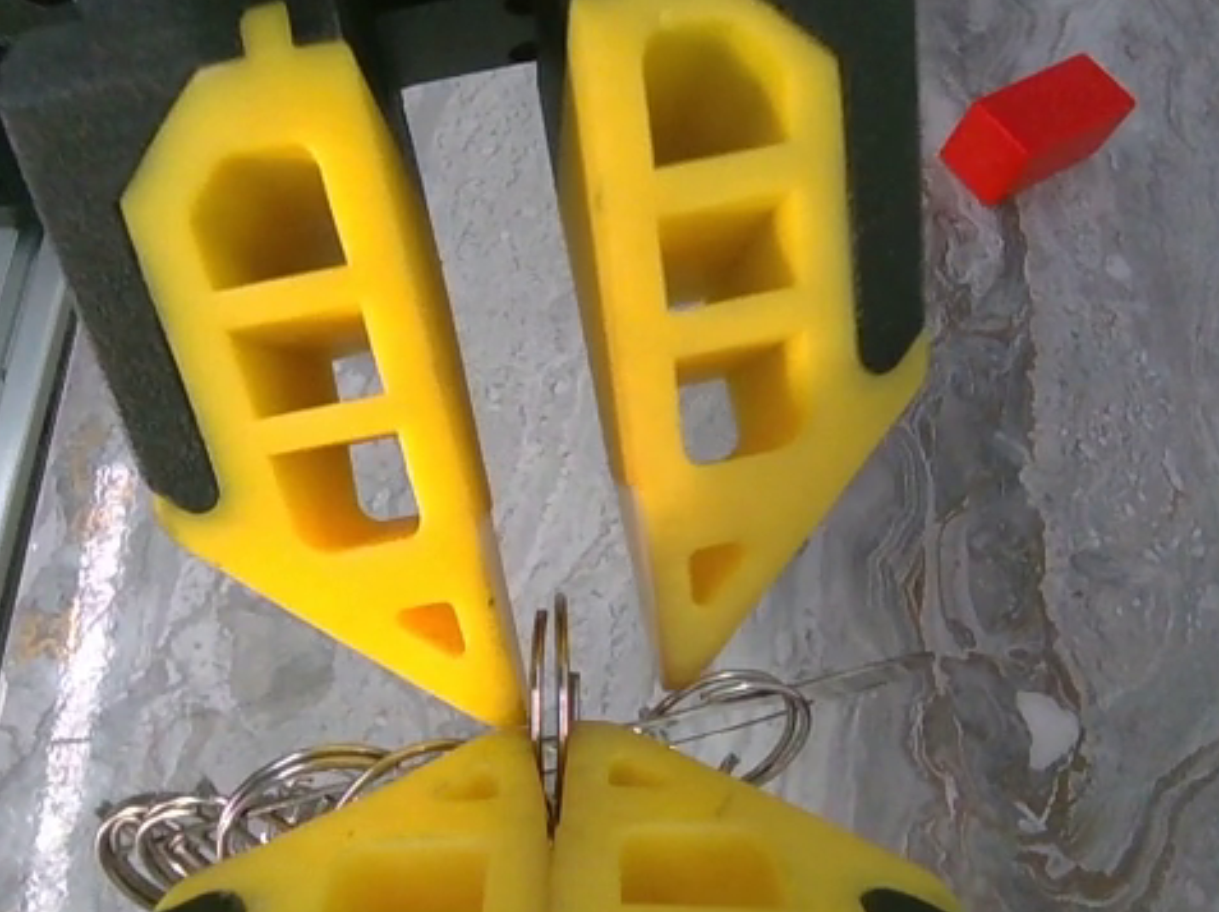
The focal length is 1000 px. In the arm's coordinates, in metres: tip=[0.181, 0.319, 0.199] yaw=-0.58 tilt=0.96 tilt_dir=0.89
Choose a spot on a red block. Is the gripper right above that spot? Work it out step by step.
Red block: at (1056, 116)
Going straight down, the gripper lands at: (449, 895)
Gap right in the picture: about 0.209 m
Gap up in the picture: about 0.250 m
Picture right, in the arm's axes = (cos(yaw), sin(yaw)) = (cos(-0.58), sin(-0.58)) = (0.836, -0.548)
Picture up, in the arm's axes = (-sin(yaw), cos(yaw)) = (0.548, 0.836)
Move = gap right * picture right + gap up * picture up = 0.209 * (0.836, -0.548) + 0.250 * (0.548, 0.836) = (0.312, 0.094) m
Target = tip + move = (0.181, 0.319) + (0.312, 0.094) = (0.493, 0.413) m
Distance to move = sqrt(0.312^2 + 0.094^2) = 0.326 m
Lined up (within 0.02 m)? 0.326 >= 0.02, so no
